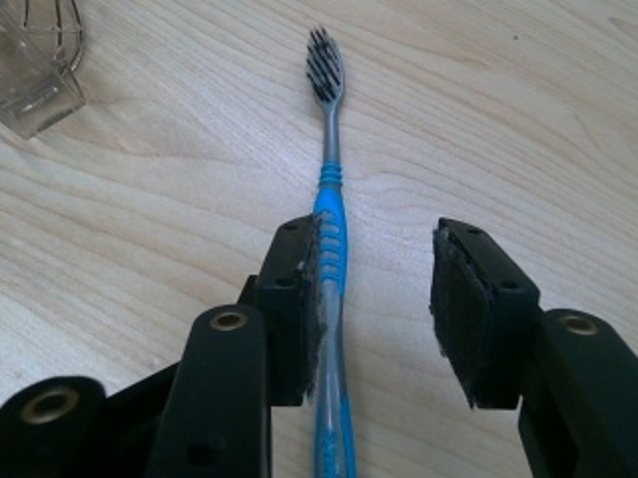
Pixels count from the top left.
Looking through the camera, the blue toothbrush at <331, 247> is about 14.5 cm away.
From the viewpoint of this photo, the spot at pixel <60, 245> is 15.5 cm away.
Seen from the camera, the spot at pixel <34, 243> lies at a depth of 15.5 cm.
